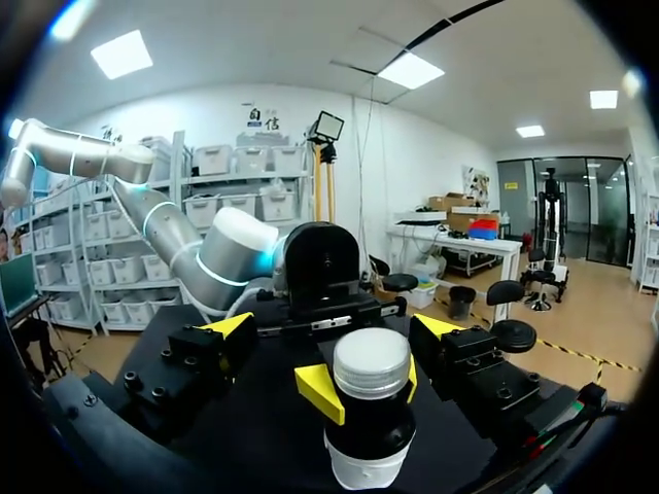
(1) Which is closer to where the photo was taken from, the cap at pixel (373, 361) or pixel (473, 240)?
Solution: cap at pixel (373, 361)
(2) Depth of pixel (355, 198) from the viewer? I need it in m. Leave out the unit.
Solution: 2.531
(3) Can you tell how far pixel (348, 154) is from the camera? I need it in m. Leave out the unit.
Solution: 2.440
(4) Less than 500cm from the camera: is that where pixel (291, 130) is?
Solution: Yep
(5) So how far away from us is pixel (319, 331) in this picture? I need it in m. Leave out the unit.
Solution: 0.171
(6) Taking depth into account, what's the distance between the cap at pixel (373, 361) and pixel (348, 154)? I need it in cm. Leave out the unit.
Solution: 260.7
